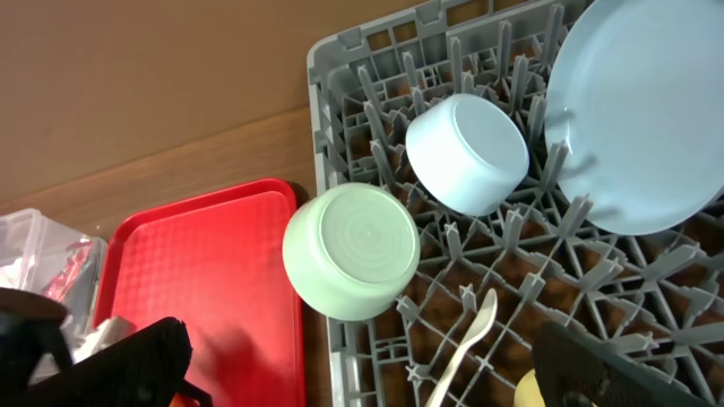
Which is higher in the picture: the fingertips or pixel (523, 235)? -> pixel (523, 235)
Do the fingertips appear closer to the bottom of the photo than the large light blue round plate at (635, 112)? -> yes
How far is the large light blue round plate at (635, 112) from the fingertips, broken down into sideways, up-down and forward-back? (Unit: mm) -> right: 221 mm, up: 16 mm, forward: 226 mm
